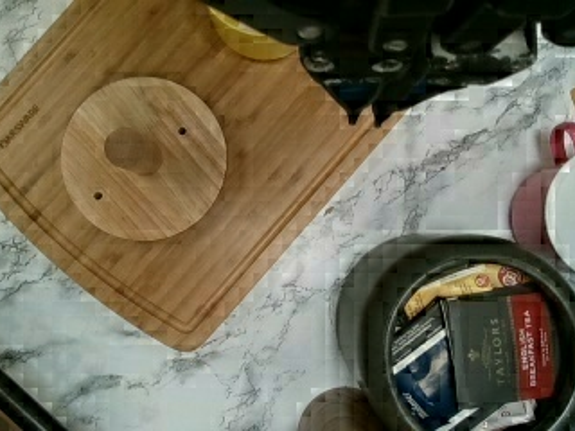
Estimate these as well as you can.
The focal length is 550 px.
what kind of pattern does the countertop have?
grey marble-like veins on white

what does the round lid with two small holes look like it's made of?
it looks like it's made of wood.

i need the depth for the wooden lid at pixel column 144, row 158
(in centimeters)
It's about 42.2 centimetres away.

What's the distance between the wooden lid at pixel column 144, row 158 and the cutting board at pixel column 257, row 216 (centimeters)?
They're about 12.4 centimetres apart.

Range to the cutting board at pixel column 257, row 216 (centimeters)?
I'd estimate 50.3 centimetres.

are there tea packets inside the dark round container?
yes, there are several packets in it, including one labelled english breakfast tea.

